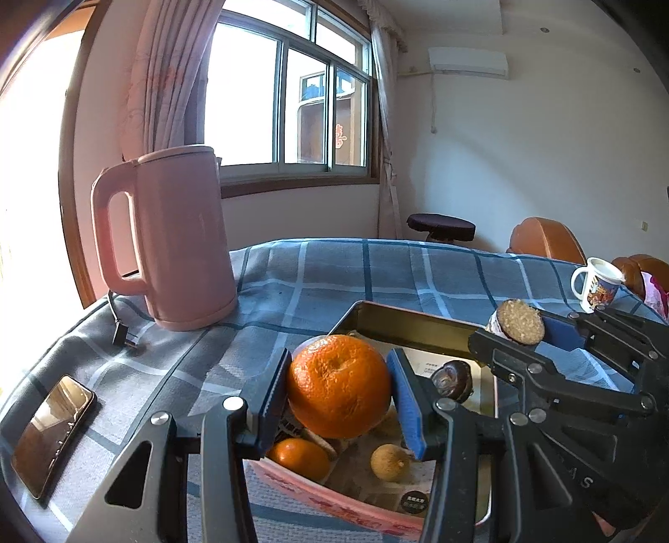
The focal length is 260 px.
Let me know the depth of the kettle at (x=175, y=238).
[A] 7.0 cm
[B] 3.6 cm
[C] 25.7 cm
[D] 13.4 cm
C
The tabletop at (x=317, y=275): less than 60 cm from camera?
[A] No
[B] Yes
B
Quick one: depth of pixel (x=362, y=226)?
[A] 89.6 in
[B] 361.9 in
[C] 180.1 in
A
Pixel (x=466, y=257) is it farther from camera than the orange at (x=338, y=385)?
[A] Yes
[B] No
A
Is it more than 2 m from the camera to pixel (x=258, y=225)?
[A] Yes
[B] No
B
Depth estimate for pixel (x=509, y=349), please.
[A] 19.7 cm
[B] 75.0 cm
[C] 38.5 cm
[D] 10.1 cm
D
